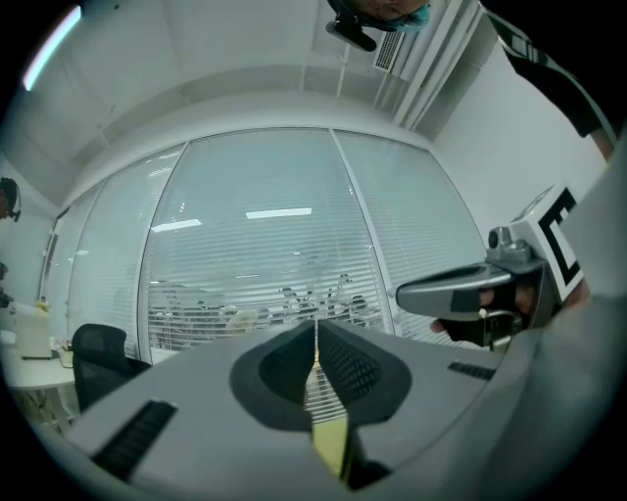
The z-distance from the camera to the spot at column 350, row 348 is 7 cm.
Judging by eye, the spot at column 331, row 337 is 9 cm from the camera.
Between the spot at column 331, row 337 and the spot at column 313, row 117, the distance is 143 cm.
The spot at column 284, row 217 sits 61 cm from the camera.
